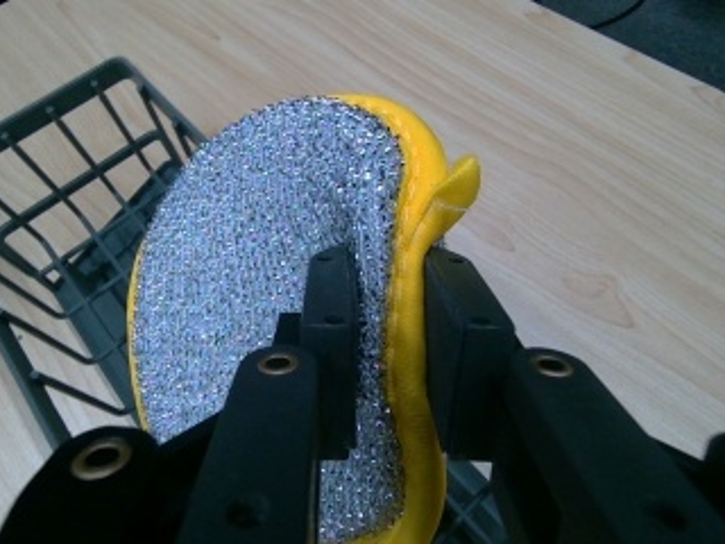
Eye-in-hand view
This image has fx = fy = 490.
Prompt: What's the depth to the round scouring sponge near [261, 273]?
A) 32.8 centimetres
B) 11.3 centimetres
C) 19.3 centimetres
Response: B

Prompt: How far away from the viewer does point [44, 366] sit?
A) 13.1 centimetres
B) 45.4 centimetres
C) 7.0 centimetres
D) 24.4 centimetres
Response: D

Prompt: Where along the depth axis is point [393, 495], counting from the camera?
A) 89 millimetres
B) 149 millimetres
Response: A

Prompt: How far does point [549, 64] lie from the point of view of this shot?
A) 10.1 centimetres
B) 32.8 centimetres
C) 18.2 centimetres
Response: B

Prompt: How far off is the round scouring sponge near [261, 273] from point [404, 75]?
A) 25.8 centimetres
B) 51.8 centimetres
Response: A

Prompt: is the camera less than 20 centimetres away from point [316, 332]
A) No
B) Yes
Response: B

